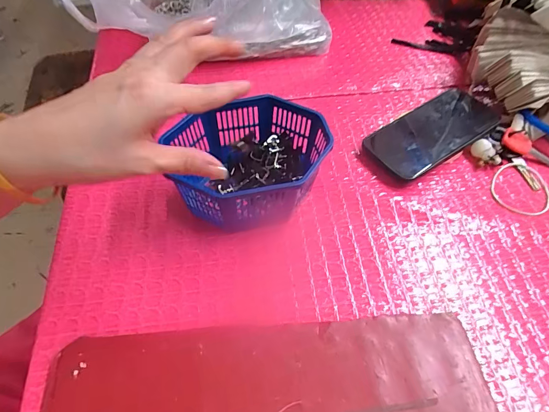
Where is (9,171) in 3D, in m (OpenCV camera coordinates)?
(-0.136, -0.018, 0.182)

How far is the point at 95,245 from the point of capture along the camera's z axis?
34.3 centimetres

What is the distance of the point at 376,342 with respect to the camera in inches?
10.69

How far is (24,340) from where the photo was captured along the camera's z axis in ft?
1.342

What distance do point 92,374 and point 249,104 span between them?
0.267 metres

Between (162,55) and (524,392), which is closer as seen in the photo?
(162,55)

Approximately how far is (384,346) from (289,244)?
0.405 ft

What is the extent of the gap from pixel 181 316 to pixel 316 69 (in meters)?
0.387

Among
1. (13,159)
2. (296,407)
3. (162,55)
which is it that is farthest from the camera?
(296,407)

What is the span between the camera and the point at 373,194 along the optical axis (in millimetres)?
379

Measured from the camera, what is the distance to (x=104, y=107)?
184 mm

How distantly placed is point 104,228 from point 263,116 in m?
0.197

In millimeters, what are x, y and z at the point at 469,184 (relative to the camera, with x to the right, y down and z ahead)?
(215, -23, 392)

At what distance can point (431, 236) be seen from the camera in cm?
35.2

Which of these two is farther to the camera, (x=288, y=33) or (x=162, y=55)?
(x=288, y=33)

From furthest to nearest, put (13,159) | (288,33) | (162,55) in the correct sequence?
(288,33) → (162,55) → (13,159)

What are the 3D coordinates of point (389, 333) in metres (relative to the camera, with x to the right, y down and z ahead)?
(0.089, 0.099, 0.275)

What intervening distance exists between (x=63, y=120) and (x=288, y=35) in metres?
0.394

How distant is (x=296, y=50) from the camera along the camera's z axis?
1.714ft

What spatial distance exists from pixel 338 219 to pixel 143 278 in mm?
196

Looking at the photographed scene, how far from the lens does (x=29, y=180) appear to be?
187 mm

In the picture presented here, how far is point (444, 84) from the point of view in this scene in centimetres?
49.6

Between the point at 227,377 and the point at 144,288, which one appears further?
the point at 144,288
